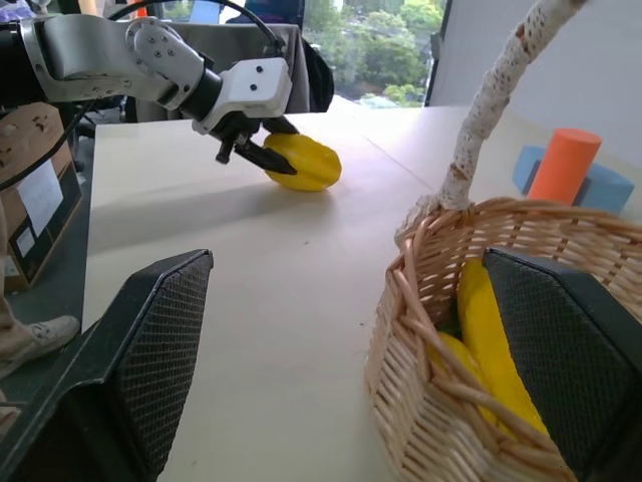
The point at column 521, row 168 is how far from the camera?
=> roughly 522 mm
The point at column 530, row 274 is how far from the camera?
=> roughly 83 mm
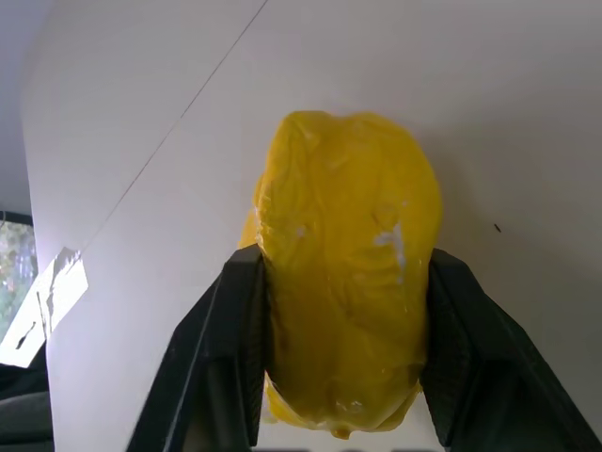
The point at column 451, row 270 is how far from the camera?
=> roughly 75 mm
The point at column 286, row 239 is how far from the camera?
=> roughly 79 mm
